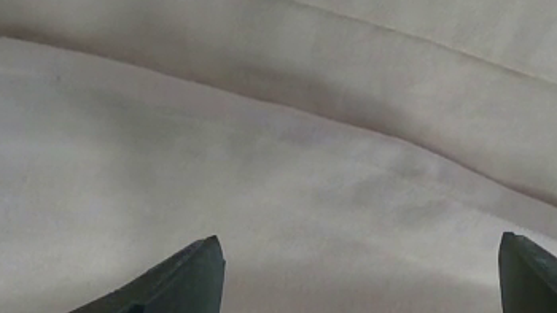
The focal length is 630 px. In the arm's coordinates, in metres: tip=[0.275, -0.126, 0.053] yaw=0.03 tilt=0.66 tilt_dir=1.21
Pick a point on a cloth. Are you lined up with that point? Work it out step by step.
Cloth: pixel (354, 37)
Going straight down, the gripper lands at: (321, 202)
Error right in the image ~ 0.010 m
Error up in the image ~ 0.048 m
Image right, in the arm's axes = (cos(yaw), sin(yaw)) = (cos(0.03), sin(0.03)) = (1.000, 0.030)
Image up, in the arm's axes = (-sin(yaw), cos(yaw)) = (-0.030, 1.000)
Move = error right * image right + error up * image up = 0.010 * (1.000, 0.030) + 0.048 * (-0.030, 1.000) = (0.009, 0.048) m
New position = tip + move = (0.275, -0.126) + (0.009, 0.048) = (0.284, -0.078) m
Length of the move = sqrt(0.009**2 + 0.048**2) = 0.049 m
Lined up (within 0.02 m)? 0.049 >= 0.02, so no
